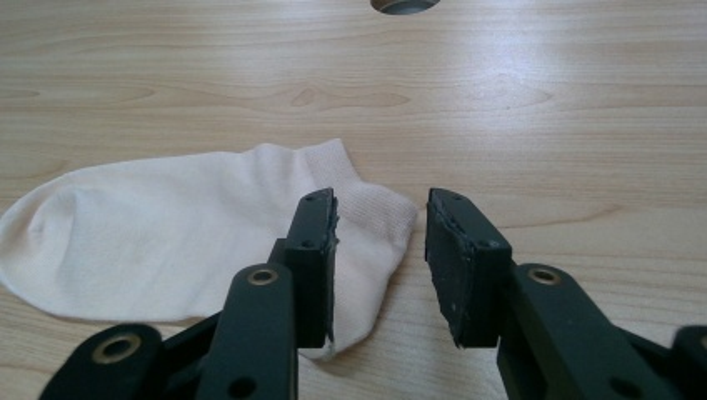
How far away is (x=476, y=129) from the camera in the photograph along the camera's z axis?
0.169 meters

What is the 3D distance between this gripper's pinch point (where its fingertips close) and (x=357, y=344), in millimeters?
45

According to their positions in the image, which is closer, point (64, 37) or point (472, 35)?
point (472, 35)

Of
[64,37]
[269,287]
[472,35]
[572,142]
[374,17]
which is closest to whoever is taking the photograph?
[269,287]

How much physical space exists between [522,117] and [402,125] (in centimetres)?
5.6

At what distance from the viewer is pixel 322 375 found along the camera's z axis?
0.120m

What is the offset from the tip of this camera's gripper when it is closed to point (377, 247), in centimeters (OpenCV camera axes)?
(0.1, 1.2, 3.1)

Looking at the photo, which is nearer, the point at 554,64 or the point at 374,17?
the point at 554,64

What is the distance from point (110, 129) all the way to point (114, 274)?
0.105 metres

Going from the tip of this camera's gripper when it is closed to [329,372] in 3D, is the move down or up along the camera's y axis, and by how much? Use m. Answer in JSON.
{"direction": "down", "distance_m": 0.051}

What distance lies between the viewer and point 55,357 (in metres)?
0.140

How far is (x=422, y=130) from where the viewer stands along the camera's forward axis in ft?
0.572

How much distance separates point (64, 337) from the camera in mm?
144

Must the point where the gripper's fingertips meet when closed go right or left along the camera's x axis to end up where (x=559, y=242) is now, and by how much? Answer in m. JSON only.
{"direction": "right", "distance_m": 0.067}

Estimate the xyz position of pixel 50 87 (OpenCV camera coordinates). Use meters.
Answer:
(-0.216, -0.080, 0.258)

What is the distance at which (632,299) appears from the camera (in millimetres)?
118

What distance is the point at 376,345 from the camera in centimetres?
12.3

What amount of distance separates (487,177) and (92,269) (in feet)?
0.584

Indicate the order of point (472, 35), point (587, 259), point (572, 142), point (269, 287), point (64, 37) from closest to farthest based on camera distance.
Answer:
point (269, 287), point (587, 259), point (572, 142), point (472, 35), point (64, 37)

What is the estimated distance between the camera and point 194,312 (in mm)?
138

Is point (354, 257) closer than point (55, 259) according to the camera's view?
Yes

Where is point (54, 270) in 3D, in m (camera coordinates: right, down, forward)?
(-0.136, 0.033, 0.164)

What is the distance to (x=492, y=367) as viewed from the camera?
113mm

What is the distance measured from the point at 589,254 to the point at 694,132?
0.253 feet

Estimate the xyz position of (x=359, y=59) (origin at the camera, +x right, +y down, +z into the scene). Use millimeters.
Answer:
(4, -83, 215)

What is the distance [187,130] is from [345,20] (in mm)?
126

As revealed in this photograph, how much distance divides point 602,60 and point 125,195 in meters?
0.250
